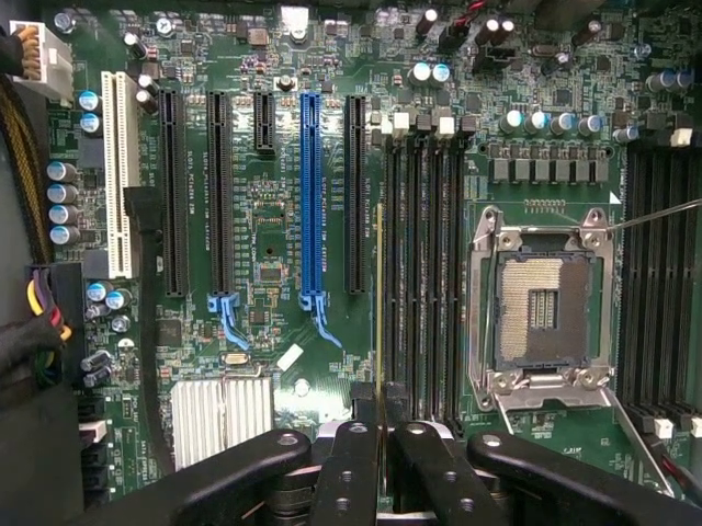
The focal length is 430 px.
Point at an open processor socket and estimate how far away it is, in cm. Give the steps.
Pixel: (543, 312)
Edges: (540, 407), (541, 227)
Size in the image = √((541 − 540)² + (407 − 227)²) = 180 px
True size ≈ 8.7 cm
Distance = focal length × true size / size in the image = 430 × 8.7 / 180 = 20.8 cm
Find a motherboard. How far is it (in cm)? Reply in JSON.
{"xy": [264, 231], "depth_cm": 20.1}
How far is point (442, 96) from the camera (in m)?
0.204
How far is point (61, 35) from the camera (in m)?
0.185
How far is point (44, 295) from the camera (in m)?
0.159
